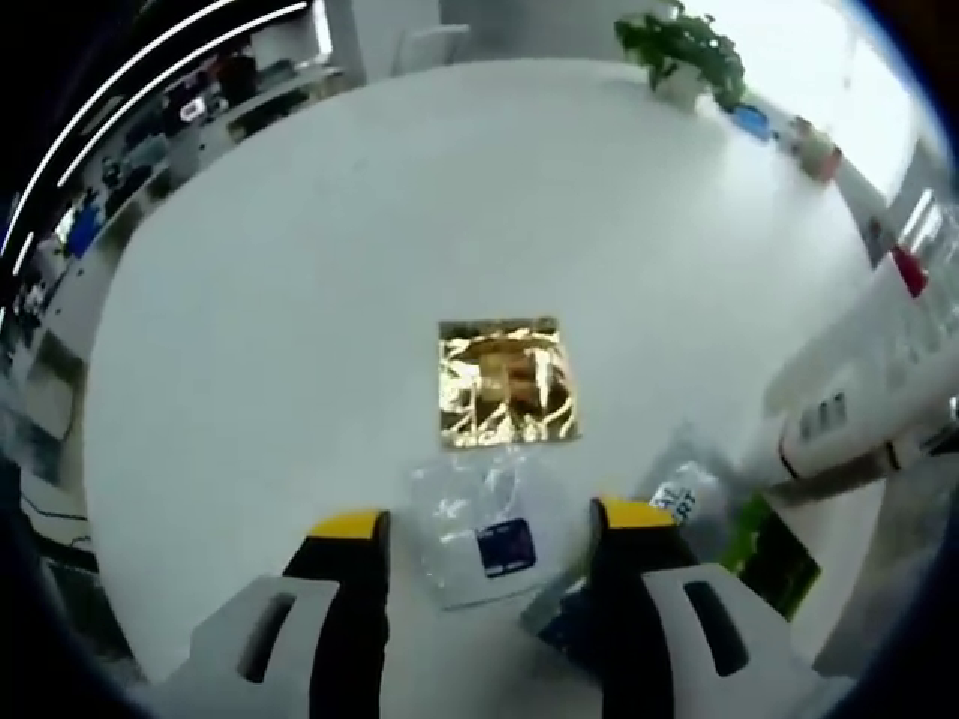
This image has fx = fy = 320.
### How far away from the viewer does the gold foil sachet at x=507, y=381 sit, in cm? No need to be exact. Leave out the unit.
15

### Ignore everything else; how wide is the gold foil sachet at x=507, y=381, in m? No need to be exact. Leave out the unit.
0.06

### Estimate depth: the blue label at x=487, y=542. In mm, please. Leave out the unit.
113

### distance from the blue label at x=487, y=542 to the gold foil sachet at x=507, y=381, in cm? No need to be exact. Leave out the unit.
7

